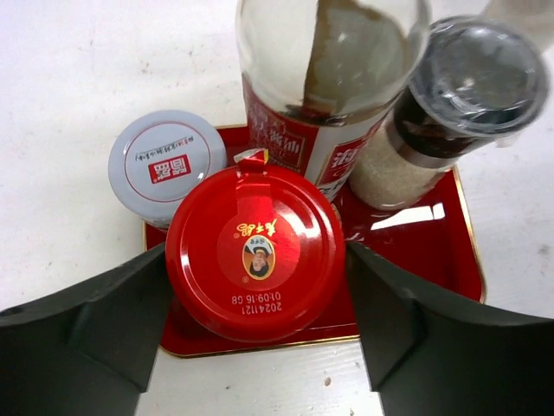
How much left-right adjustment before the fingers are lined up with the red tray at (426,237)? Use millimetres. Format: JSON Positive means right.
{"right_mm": 127}
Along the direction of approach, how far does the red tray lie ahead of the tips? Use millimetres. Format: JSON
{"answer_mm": 70}
